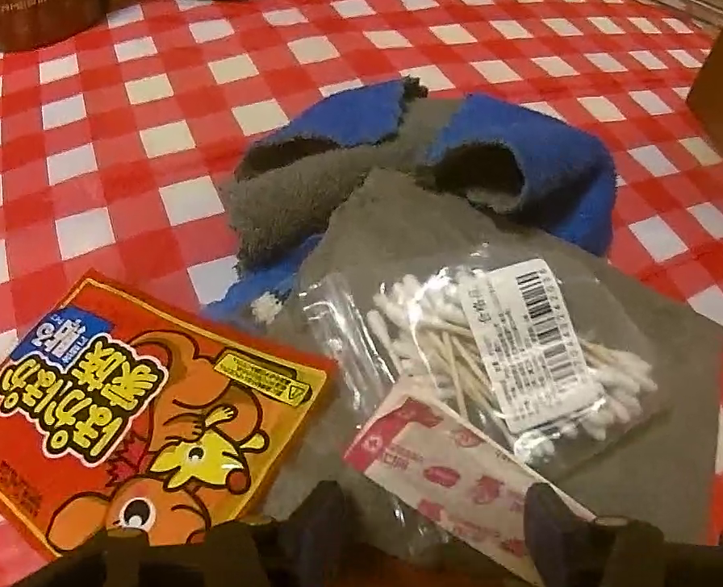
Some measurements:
The distance between the lens and point x=674, y=584 is eight centimetres.
The z-distance from the camera to point x=574, y=460 is eighteen centimetres.
From the viewpoint of this photo, point x=292, y=293 is twenty-one centimetres away.
The z-distance from the camera to point x=469, y=175 is twenty-three centimetres.
Point x=247, y=501 and point x=674, y=584 are twelve centimetres apart.
Of the two, point x=398, y=156 and point x=229, y=164, the farther is point x=229, y=164.
The Euclidean distance from point x=574, y=460 to point x=229, y=164 measures twenty-two centimetres.
The distance separating point x=292, y=293 and point x=469, y=175 is roughly eight centimetres.
